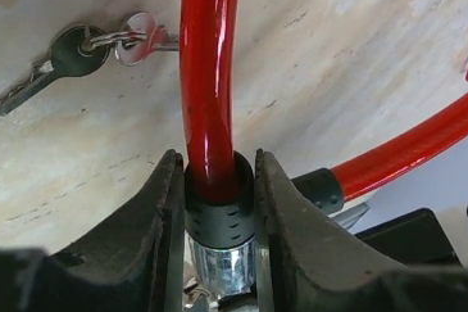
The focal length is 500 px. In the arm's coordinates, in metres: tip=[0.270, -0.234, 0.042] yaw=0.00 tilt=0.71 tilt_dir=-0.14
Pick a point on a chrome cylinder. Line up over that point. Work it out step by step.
Chrome cylinder: at (226, 271)
Where the gripper would land: (159, 98)
Error right in the picture: about -0.015 m (as if seen from straight overhead; perspective puts the point's pixel right of the landing spot)
Error up in the picture: about -0.025 m
Picture right, in the arm's axes = (cos(yaw), sin(yaw)) = (cos(0.00), sin(0.00)) = (1.000, 0.000)
Picture up, in the arm's axes = (-sin(yaw), cos(yaw)) = (0.000, 1.000)
Move = error right * picture right + error up * picture up = -0.015 * (1.000, 0.000) + (-0.025) * (0.000, 1.000) = (-0.015, -0.025) m
Target = tip + move = (0.270, -0.234) + (-0.015, -0.025) = (0.255, -0.259) m
Length of the move = sqrt((-0.015)^2 + (-0.025)^2) = 0.029 m
Lined up to begin with (within 0.02 m)? 0.029 >= 0.02, so no
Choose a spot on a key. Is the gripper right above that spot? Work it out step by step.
Key: at (131, 53)
Where the gripper would land: (159, 98)
Error right in the picture: about -0.008 m
Error up in the picture: about 0.034 m
Picture right, in the arm's axes = (cos(yaw), sin(yaw)) = (cos(0.00), sin(0.00)) = (1.000, 0.000)
Picture up, in the arm's axes = (-sin(yaw), cos(yaw)) = (0.000, 1.000)
Move = error right * picture right + error up * picture up = -0.008 * (1.000, 0.000) + 0.034 * (0.000, 1.000) = (-0.008, 0.034) m
Target = tip + move = (0.270, -0.234) + (-0.008, 0.034) = (0.262, -0.200) m
Length of the move = sqrt((-0.008)^2 + 0.034^2) = 0.035 m
Lined up (within 0.02 m)? 0.035 >= 0.02, so no
